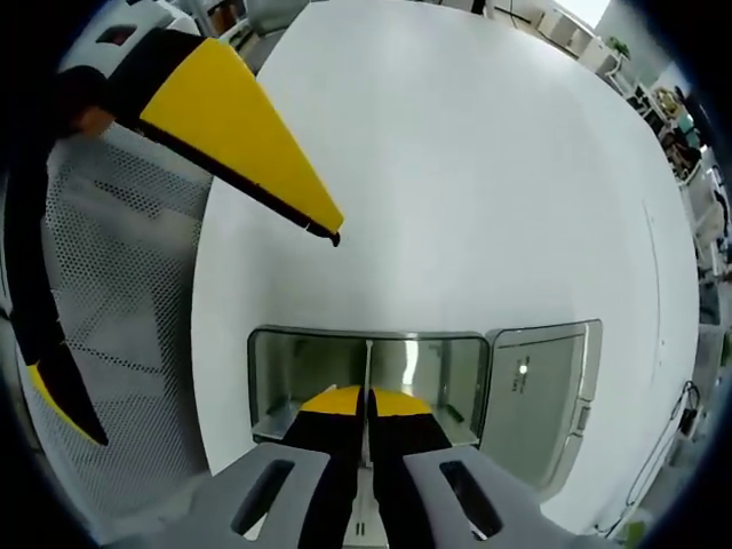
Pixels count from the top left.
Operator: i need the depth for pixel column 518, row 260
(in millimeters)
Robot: Approx. 155mm
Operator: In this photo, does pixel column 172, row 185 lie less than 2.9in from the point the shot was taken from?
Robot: No
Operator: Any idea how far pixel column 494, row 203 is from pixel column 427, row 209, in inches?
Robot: Approx. 2.3in
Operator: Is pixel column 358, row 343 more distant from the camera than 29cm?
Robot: No
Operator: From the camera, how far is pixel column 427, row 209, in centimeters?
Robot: Approx. 16.1cm
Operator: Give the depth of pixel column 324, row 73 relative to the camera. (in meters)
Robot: Approx. 0.185m
